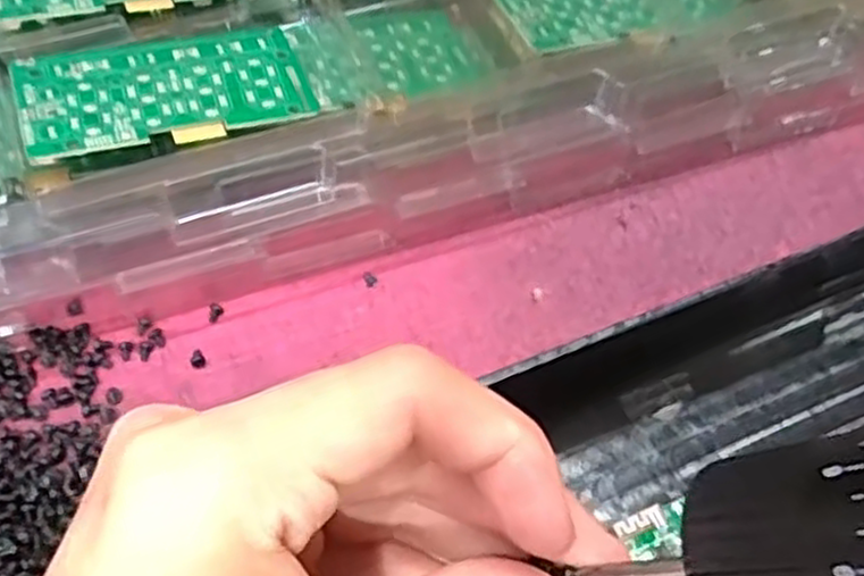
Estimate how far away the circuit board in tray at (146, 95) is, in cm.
28.4
